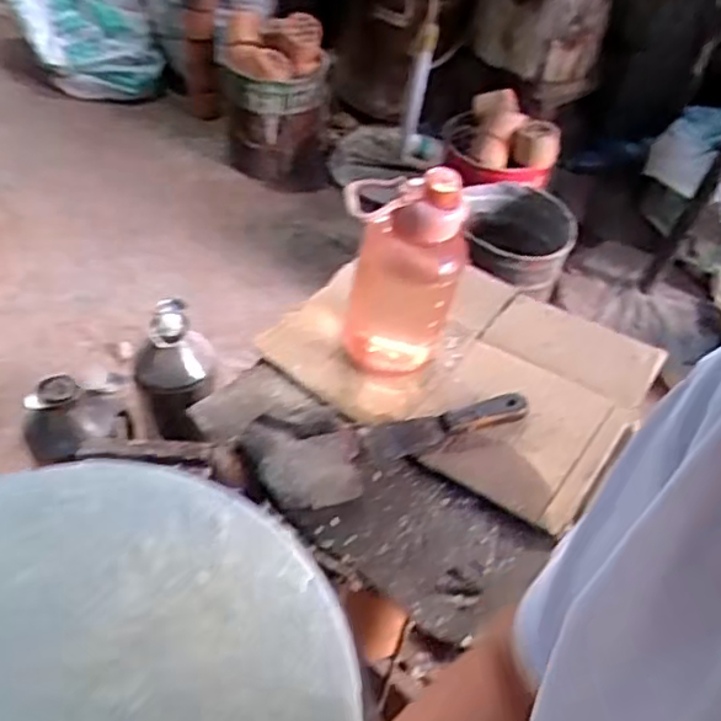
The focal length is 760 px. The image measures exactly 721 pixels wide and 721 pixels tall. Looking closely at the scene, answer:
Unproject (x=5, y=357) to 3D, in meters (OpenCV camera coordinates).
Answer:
(-0.835, -0.007, 1.798)

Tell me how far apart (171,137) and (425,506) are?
1997 mm

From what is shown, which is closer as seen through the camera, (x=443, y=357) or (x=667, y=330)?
(x=443, y=357)

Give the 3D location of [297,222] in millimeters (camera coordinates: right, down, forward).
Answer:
(-179, -392, 2163)

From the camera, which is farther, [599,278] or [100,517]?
[599,278]

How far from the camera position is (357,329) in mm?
911

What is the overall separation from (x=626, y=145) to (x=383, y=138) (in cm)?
80.6

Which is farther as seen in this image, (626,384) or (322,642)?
(626,384)

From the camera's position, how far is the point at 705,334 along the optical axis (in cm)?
206.5

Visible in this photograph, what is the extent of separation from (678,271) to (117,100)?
1855 mm

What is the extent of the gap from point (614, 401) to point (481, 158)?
48.41 inches

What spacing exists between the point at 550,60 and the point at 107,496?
1.981m

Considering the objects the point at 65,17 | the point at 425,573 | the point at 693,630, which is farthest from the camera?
the point at 65,17

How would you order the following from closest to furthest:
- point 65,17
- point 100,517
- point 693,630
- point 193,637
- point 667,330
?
point 693,630, point 193,637, point 100,517, point 667,330, point 65,17

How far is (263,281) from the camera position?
6.862ft

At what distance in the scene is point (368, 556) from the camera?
0.709 meters

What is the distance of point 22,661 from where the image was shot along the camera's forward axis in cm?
49.0

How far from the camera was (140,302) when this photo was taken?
194.8cm

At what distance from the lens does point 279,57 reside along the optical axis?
2.021 m

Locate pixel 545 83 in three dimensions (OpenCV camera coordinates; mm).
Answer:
(538, -806, 2222)

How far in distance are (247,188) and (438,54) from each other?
2.189 feet

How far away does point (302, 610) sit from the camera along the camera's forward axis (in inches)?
21.57

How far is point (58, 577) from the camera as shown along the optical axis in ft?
1.755
